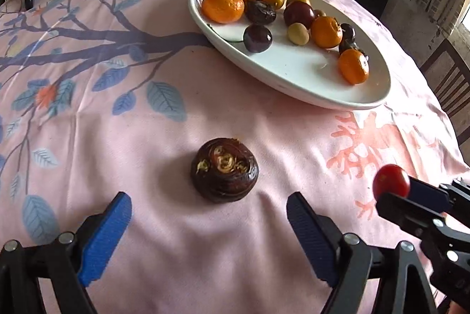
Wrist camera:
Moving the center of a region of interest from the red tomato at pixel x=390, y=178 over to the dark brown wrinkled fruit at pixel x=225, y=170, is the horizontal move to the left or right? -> left
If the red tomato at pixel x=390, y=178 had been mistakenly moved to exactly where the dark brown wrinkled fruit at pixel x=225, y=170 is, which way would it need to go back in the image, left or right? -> right
